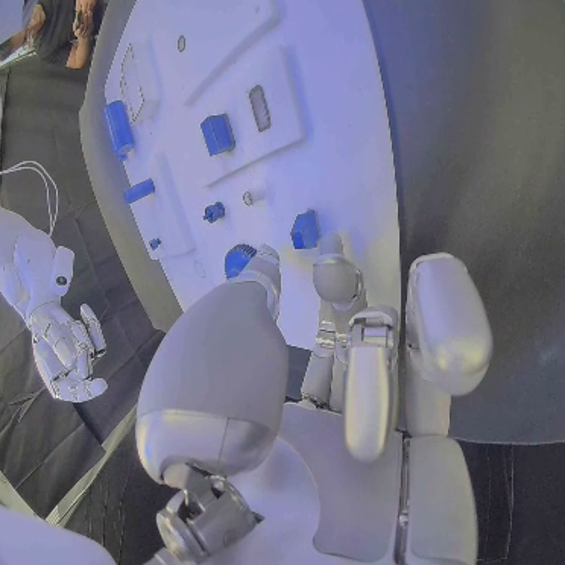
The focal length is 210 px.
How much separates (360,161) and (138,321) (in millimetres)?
1317

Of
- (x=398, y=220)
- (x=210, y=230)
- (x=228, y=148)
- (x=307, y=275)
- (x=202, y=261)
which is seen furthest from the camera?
(x=202, y=261)

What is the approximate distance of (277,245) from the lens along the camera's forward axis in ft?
0.591

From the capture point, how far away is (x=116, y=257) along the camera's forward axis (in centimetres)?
89.2

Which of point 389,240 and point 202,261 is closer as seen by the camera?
point 389,240

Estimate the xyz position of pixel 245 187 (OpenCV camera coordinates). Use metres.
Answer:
(-0.032, -0.065, 0.170)

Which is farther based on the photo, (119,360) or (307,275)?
(119,360)

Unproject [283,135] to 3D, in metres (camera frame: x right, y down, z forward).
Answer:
(0.000, -0.077, 0.124)

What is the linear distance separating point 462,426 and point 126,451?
4.287 feet

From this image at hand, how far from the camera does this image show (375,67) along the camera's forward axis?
82mm

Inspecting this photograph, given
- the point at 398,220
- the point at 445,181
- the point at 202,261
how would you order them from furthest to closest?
the point at 202,261, the point at 398,220, the point at 445,181

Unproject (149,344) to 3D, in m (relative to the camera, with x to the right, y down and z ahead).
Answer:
(-0.838, 0.302, 1.129)

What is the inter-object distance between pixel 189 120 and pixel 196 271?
0.558 ft

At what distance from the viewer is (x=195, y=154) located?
6.99 inches

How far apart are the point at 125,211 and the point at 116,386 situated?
102.3 cm

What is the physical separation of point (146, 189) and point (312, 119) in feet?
0.702

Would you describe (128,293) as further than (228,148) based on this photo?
Yes

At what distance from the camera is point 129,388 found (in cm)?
100.7

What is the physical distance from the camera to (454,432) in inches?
6.47

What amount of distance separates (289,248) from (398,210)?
90 millimetres

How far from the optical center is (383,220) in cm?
12.0

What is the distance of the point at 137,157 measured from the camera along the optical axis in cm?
24.4

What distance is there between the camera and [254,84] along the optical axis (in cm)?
11.5
